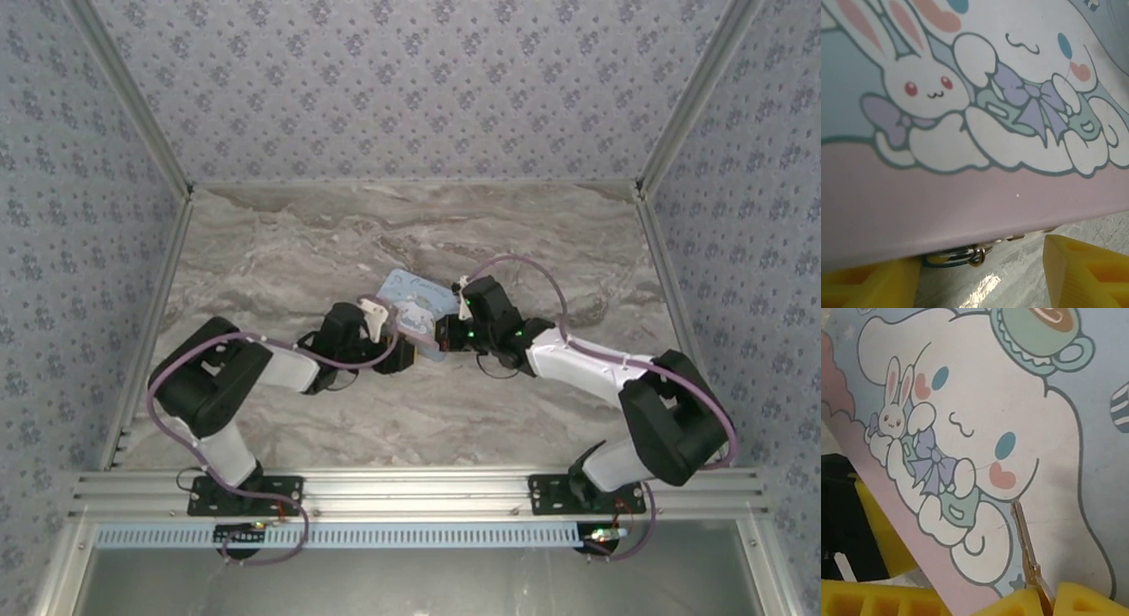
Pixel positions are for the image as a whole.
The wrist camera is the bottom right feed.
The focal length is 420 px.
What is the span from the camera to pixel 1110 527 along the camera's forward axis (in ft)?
0.31

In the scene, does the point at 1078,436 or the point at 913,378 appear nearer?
the point at 1078,436

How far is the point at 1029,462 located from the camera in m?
0.11

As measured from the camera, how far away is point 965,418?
122 mm

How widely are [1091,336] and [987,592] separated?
0.231ft

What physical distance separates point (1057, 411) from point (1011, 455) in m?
0.02

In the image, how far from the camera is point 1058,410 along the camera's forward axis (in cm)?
10.3

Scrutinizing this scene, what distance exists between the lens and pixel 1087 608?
8.0 centimetres

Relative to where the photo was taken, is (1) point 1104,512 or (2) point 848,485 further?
(2) point 848,485

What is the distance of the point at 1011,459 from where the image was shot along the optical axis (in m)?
0.11

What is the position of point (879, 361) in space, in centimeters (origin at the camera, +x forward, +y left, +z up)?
(14.8, 3.2, 3.4)

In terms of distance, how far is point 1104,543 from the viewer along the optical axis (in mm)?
95

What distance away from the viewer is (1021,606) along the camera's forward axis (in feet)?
0.27

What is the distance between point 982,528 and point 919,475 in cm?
2.8

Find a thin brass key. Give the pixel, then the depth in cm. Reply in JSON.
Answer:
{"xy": [1030, 554], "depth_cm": 10.2}

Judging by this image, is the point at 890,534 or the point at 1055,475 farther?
the point at 890,534

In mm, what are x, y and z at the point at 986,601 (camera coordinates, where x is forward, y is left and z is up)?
(112, -3, -37)
